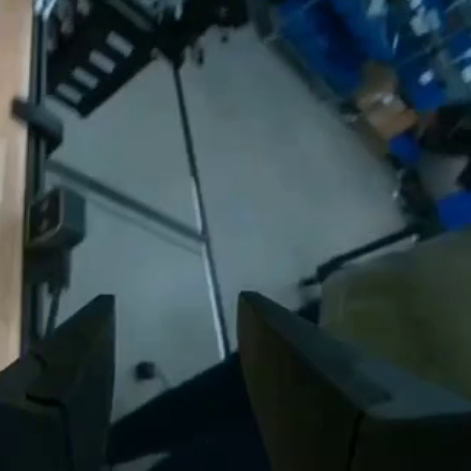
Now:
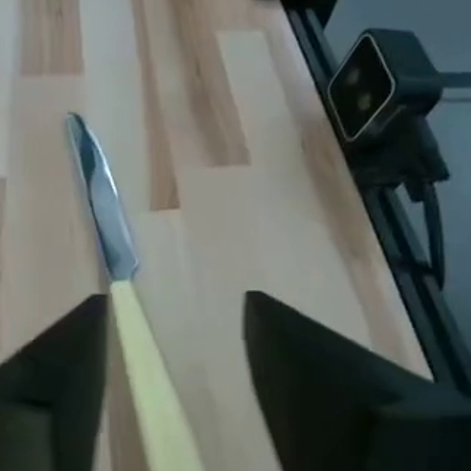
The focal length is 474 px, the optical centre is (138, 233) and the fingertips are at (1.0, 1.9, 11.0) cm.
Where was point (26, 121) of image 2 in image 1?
out of view
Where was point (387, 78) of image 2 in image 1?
[59, 217]
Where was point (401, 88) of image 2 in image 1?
[63, 227]
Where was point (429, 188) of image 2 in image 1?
[57, 290]
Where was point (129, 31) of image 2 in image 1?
out of view
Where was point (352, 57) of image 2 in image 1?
[48, 195]
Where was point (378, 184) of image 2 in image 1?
[34, 279]
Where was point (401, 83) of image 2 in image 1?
[64, 225]
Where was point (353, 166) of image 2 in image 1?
[25, 261]
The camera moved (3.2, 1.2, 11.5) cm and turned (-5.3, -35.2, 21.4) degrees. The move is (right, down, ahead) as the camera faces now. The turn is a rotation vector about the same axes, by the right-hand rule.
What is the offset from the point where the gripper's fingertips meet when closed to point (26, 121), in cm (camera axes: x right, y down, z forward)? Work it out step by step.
In image 1: out of view, so can't triangulate
Estimated depth ~ 27.1 cm
Right of the camera = (x - centre x) * depth / focal length = (26 - 138) * 27.1 / 474 = -6.4 cm
Down from the camera = (y - centre y) * depth / focal length = (121 - 233) * 27.1 / 474 = -6.4 cm
From the fingertips = (right, down, depth) - fingertips = (-6.4, -6.4, 27.1) - (1.0, 1.9, 11.0) = (-7.4, -8.3, 16.1) cm
Between the fingers? no
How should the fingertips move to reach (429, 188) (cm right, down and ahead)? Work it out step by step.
In image 1: (57, 290)
Lens distortion: too large to triangulate
Estimated depth ~ 23.0 cm
Right of the camera ~ 14.3 cm
Down from the camera ~ -2.2 cm
From the fingertips = (right, down, depth) - fingertips = (14.3, -2.2, 23.0) - (1.0, 1.9, 11.0) = (13.3, -4.1, 12.0) cm
Between the fingers? no
